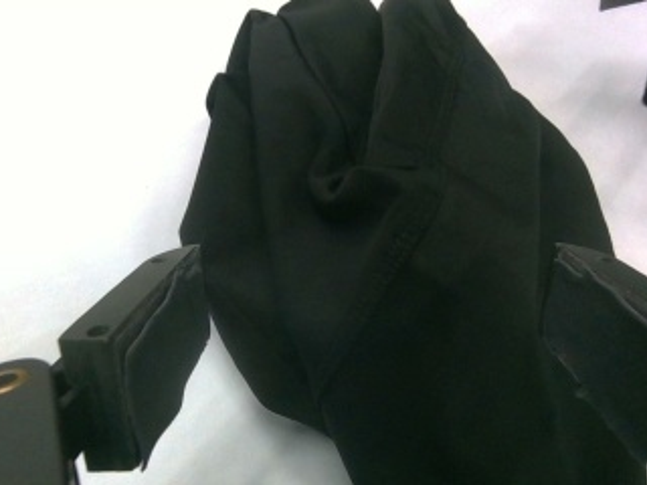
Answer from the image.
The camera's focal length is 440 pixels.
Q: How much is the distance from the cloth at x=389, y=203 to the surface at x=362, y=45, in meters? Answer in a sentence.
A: The 3D distance between the cloth at x=389, y=203 and the surface at x=362, y=45 comes to 0.084 metres.
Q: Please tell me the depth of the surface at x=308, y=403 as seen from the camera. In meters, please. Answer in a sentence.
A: Relative to the camera, the surface at x=308, y=403 sits at a depth of 0.136 metres.
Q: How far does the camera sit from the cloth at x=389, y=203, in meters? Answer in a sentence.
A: From where the picture was taken, the cloth at x=389, y=203 is about 0.131 metres away.
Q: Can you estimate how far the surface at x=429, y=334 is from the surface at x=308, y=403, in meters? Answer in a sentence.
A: As the crow flies, the surface at x=308, y=403 to the surface at x=429, y=334 is 0.046 metres.
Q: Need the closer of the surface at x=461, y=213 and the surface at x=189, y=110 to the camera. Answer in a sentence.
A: Of the surface at x=461, y=213 and the surface at x=189, y=110, the lower depth value goes to the surface at x=461, y=213.
